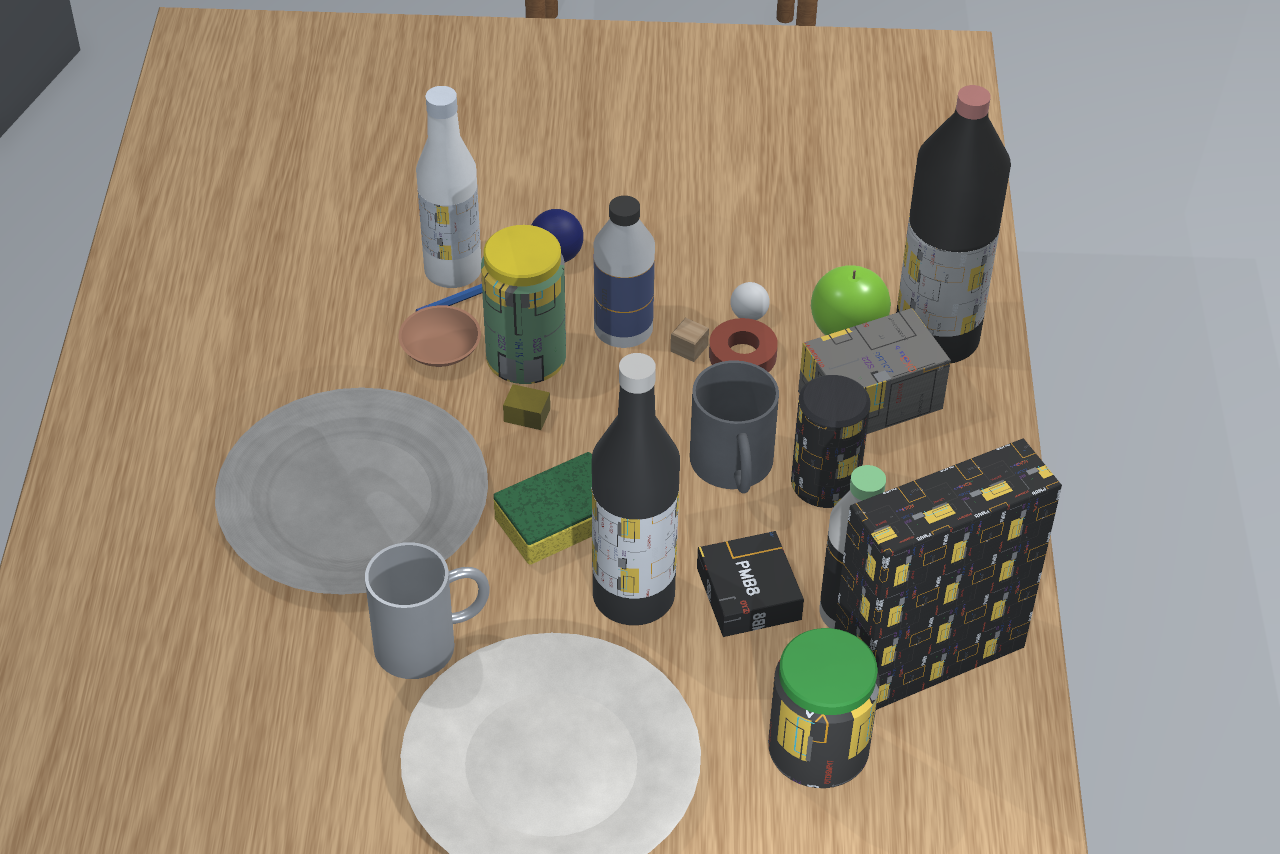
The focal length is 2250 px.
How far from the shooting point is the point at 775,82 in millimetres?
2559

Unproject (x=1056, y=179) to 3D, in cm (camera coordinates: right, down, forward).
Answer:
(62.4, -37.1, 336.8)

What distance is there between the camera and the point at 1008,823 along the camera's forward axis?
1902mm

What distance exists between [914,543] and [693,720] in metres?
0.272

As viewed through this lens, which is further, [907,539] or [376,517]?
[376,517]

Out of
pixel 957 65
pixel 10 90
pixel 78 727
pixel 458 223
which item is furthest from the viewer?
pixel 10 90

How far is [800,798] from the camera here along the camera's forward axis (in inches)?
75.46

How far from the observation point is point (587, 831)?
6.189 feet

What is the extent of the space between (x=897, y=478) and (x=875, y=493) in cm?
25.7

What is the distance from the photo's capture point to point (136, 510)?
6.963 feet

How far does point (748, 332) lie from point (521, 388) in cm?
24.1

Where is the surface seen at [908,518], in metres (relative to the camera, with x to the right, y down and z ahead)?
(0.219, 0.075, 1.832)

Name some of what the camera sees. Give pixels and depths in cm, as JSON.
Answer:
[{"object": "block", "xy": [526, 407], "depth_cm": 218.4}, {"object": "mug", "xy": [733, 442], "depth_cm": 209.9}]

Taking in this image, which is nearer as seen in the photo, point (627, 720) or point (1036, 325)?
point (627, 720)

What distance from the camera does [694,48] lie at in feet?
8.525

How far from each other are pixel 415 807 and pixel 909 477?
0.592 m

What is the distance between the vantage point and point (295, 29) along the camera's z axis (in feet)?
8.574

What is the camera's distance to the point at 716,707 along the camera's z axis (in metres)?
1.979
